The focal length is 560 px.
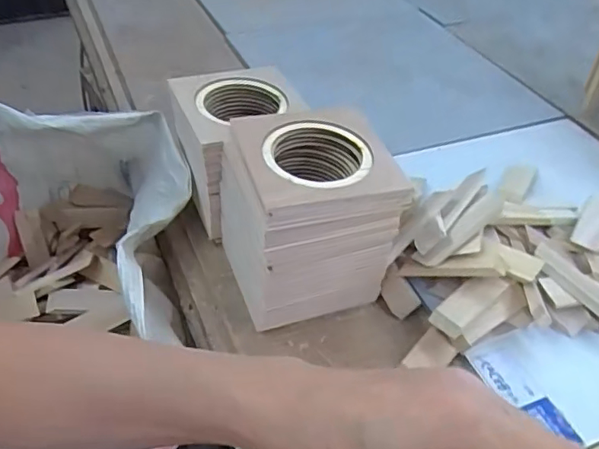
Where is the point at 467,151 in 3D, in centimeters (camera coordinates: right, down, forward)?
(22.9, -10.0, 76.4)

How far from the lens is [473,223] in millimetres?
525

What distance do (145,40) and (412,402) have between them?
0.947 m

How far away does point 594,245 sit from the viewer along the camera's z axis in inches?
22.95

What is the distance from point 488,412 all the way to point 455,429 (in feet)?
0.047

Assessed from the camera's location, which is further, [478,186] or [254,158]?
[478,186]

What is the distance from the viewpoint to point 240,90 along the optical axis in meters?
0.607

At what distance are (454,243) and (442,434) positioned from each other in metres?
0.342

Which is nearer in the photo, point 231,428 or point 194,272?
point 231,428

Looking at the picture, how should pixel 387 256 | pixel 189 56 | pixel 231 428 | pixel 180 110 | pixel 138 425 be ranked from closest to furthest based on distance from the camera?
pixel 231 428, pixel 138 425, pixel 387 256, pixel 180 110, pixel 189 56

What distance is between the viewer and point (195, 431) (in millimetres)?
257

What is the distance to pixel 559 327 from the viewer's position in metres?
0.536

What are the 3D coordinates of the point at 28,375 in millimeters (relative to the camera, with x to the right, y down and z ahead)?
(-139, 77, 284)

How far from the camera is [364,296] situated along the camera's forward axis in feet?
1.786

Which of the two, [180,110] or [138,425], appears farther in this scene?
[180,110]

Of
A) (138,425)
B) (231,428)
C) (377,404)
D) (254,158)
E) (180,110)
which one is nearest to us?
(377,404)

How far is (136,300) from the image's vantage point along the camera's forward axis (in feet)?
1.632

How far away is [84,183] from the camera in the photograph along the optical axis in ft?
2.553

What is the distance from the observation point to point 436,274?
52.2cm

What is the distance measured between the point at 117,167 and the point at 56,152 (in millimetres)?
131

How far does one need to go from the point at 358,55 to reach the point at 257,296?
0.688m

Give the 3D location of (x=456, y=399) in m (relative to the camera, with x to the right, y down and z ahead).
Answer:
(0.057, 0.064, 0.205)

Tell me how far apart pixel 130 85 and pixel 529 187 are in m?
0.639
